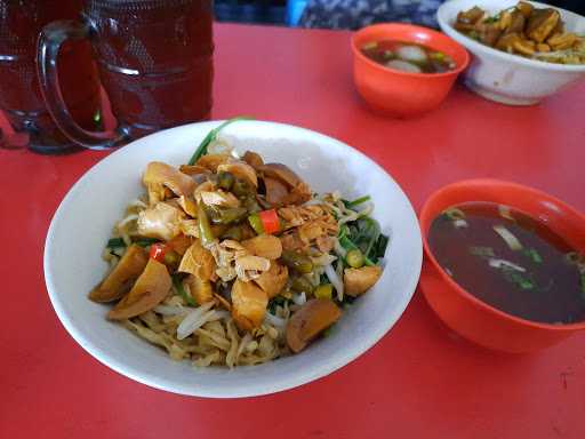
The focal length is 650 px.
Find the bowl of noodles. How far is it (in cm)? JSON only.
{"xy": [233, 257], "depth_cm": 34.9}
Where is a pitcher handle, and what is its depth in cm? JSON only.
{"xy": [54, 88], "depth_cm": 40.6}
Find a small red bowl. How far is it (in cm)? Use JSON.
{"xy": [399, 82], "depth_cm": 50.7}
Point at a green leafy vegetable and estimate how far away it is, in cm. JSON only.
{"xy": [211, 138], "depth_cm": 41.8}
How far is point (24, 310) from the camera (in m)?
0.381
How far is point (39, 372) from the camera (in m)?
0.355
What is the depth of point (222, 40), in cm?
65.8
